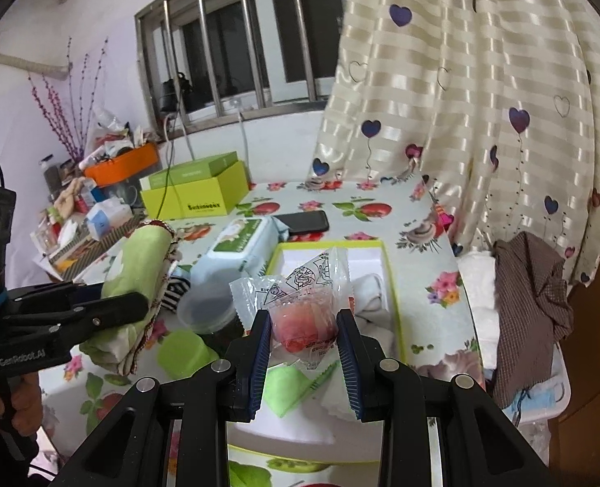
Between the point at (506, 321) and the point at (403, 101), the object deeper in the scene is the point at (403, 101).
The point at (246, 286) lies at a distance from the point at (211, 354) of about 120 mm.
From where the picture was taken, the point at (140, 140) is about 678 mm away.
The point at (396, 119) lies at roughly 468 mm from the camera.
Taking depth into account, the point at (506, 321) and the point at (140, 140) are 1110 mm apart.
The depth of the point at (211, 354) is 213 mm.
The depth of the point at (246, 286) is 142 mm.
